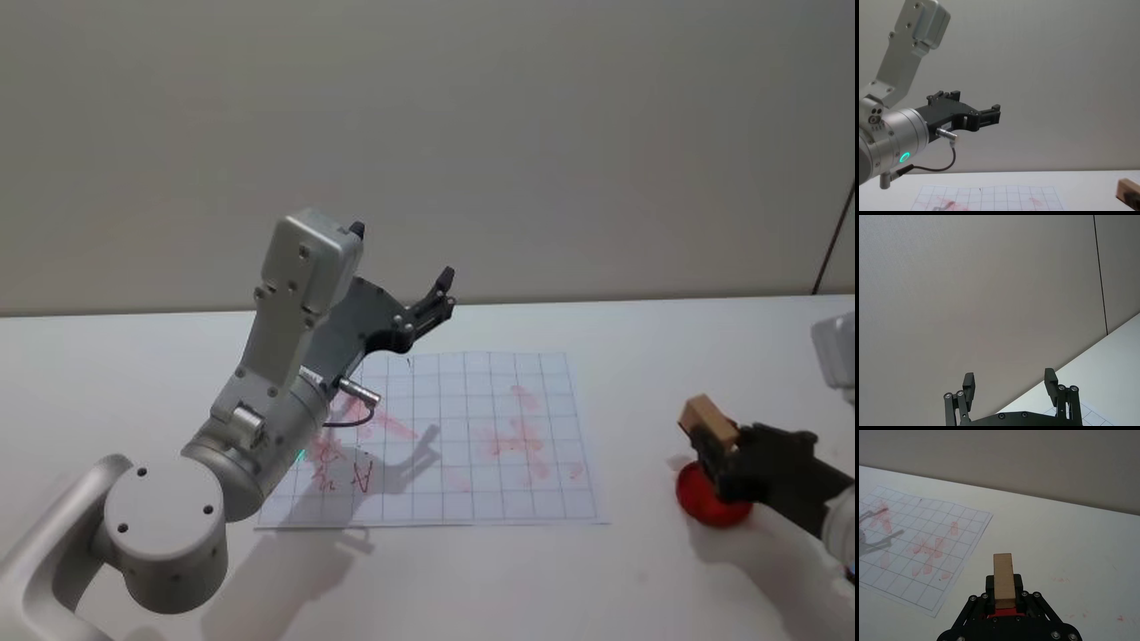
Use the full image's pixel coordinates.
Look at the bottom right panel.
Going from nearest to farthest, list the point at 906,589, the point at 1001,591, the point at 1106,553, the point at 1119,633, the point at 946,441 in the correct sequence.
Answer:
the point at 1001,591
the point at 1119,633
the point at 906,589
the point at 1106,553
the point at 946,441

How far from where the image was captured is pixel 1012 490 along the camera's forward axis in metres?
0.388

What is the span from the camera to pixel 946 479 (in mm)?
413

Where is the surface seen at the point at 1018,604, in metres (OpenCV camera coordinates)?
(0.015, 0.057, 0.143)

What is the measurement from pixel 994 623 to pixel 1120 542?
286 millimetres

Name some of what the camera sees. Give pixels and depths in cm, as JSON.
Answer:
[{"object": "stamp", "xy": [1003, 580], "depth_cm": 15.6}]

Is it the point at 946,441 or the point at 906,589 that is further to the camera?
the point at 946,441

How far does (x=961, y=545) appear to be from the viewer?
0.294 meters

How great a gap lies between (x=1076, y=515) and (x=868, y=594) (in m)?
0.371

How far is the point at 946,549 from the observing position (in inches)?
11.43

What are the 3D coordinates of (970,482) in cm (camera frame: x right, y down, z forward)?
(-6.9, -12.4, 40.1)

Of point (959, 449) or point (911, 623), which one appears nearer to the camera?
point (911, 623)

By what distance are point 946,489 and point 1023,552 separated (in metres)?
0.233

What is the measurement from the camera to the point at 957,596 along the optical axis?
241mm

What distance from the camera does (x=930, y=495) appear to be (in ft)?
1.227

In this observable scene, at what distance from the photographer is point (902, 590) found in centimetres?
24.7

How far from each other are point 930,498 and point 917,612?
232 millimetres

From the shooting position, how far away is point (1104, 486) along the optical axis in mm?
325
